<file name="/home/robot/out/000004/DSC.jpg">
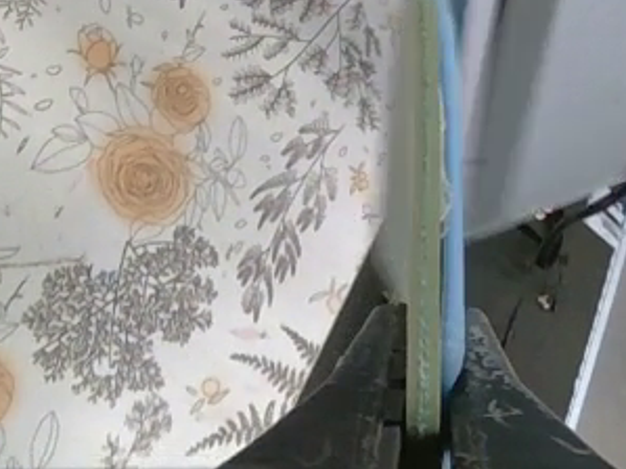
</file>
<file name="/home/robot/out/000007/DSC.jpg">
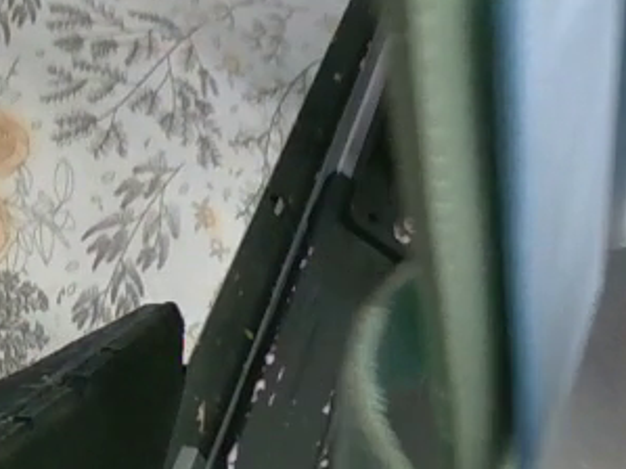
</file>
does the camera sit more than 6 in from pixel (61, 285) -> yes
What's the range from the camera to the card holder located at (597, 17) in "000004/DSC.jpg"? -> 6.2 in
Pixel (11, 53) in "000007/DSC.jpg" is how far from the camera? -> 16.2 in
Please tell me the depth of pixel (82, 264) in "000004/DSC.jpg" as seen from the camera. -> 14.2 in
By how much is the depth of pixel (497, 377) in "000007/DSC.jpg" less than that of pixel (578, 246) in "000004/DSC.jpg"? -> 16.4 in
